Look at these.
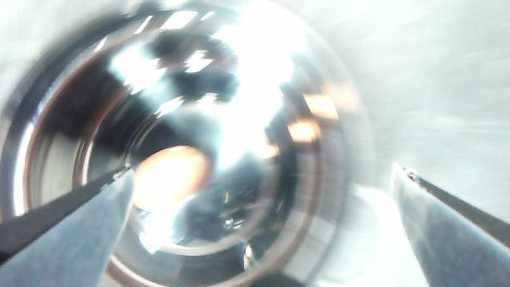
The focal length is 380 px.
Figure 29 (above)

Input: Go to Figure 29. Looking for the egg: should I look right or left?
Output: left
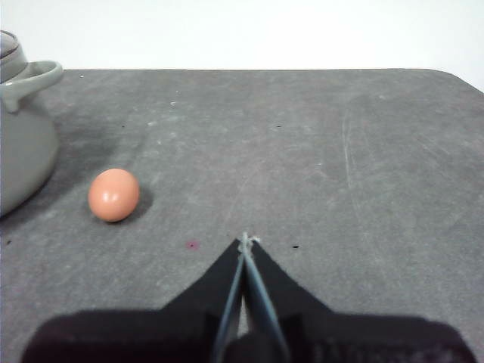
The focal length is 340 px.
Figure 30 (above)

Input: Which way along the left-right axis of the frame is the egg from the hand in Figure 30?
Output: left
